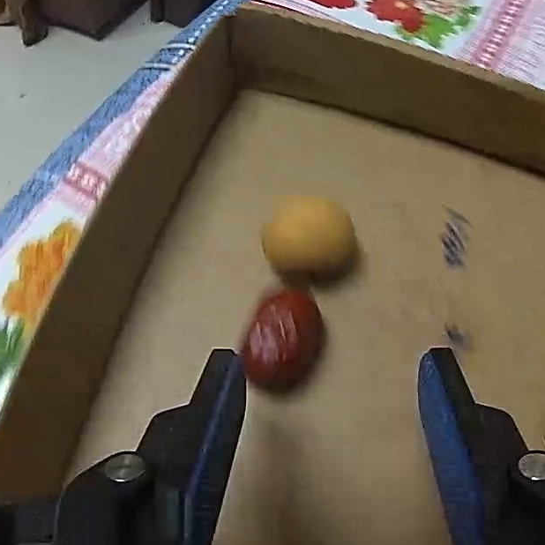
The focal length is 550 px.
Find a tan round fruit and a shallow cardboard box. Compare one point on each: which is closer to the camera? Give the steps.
Tan round fruit: pixel (309, 236), depth ≈ 16.2 cm
Shallow cardboard box: pixel (411, 86), depth ≈ 19.6 cm
Comparison: 16.2 < 19.6
Closer to the camera: tan round fruit
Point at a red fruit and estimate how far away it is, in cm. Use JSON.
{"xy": [283, 338], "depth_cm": 14.7}
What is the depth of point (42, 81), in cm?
123.8
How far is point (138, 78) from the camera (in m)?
0.23
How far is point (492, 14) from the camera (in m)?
0.27
